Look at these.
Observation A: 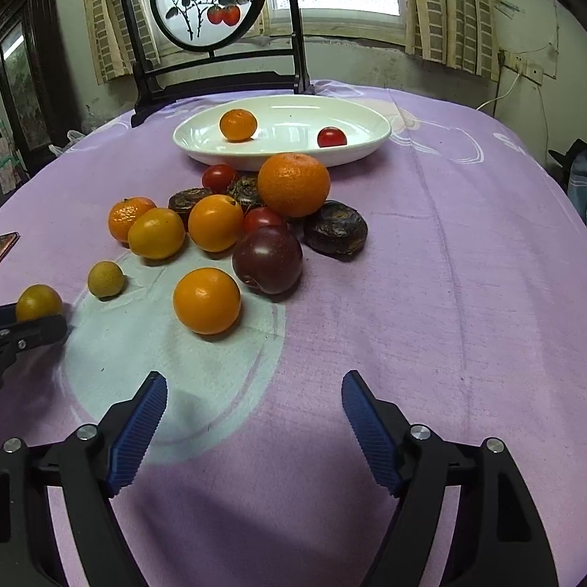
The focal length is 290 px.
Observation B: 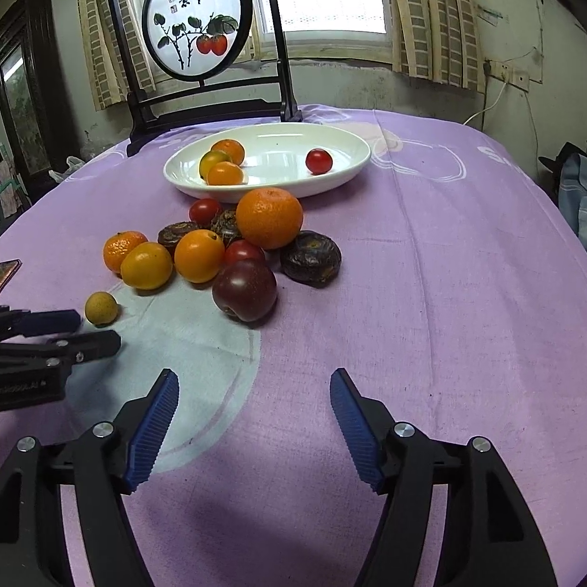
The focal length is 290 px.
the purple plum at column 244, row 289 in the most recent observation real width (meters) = 0.040
